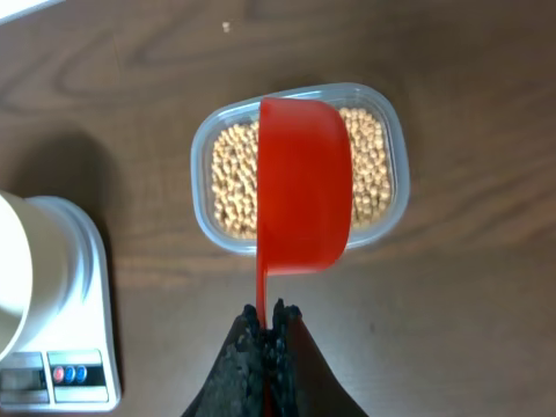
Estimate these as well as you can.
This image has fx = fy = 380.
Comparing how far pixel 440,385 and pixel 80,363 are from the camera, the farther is pixel 80,363.
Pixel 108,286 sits 0.385 m from the camera.
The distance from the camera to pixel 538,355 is 0.297 m.
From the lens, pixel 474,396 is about 0.304 m away.
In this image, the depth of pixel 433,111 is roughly 0.327 m.
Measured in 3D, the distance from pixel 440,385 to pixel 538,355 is 0.075 m.
